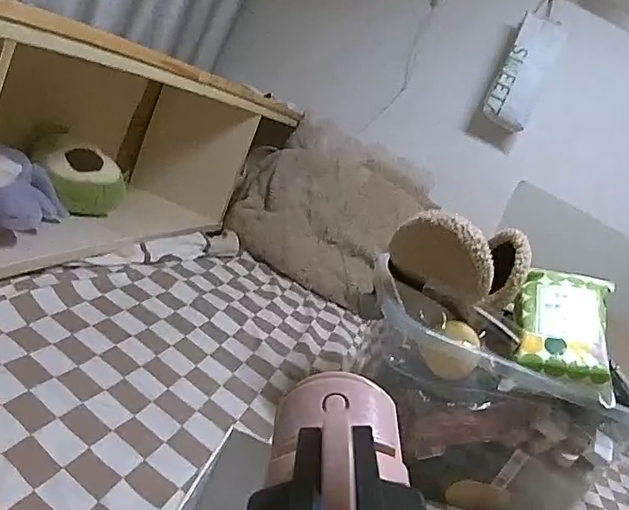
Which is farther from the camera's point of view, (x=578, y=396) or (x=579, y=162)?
(x=579, y=162)

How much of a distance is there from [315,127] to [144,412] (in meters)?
0.95

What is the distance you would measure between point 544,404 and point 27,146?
0.86 m

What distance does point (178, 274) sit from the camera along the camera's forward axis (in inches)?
32.52

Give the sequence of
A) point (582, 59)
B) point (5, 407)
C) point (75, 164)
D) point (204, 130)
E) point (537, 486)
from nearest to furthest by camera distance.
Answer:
point (5, 407), point (537, 486), point (75, 164), point (204, 130), point (582, 59)

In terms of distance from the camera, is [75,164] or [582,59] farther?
[582,59]

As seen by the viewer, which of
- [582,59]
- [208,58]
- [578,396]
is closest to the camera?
[578,396]

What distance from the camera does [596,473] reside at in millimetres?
557

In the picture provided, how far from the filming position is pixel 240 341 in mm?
716

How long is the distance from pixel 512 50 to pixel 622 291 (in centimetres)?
68.1

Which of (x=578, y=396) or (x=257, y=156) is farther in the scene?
(x=257, y=156)

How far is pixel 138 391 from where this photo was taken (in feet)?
1.65

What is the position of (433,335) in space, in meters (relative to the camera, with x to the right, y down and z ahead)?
(0.115, 0.077, 0.502)

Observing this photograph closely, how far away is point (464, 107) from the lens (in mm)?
1296

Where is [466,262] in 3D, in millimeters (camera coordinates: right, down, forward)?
(152, 6, 518)

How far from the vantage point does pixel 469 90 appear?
4.220 ft

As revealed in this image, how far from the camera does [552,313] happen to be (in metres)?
0.55

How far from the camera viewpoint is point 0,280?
0.54 m

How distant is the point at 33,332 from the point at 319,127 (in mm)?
932

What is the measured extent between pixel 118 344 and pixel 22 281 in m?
0.15

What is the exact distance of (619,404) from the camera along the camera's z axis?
1.656 ft

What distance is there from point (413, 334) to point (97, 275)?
1.404 ft

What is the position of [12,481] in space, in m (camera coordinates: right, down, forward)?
(-0.216, 0.154, 0.308)
